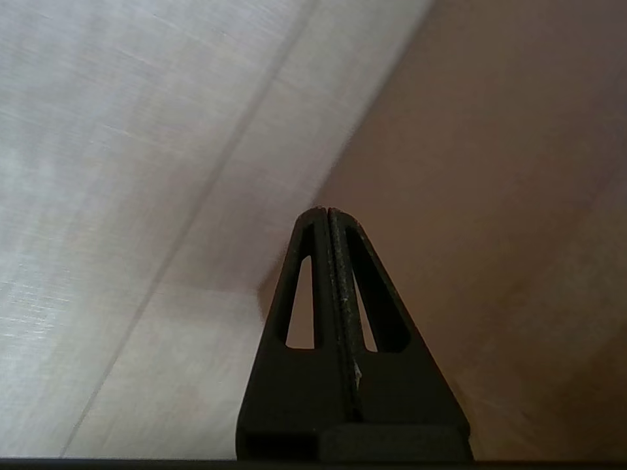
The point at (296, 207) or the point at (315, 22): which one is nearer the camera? the point at (315, 22)
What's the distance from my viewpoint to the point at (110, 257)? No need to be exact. about 20 cm
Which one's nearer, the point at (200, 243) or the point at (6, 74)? the point at (6, 74)
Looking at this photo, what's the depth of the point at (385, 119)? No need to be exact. about 18 cm
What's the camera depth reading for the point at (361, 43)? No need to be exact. about 16 cm
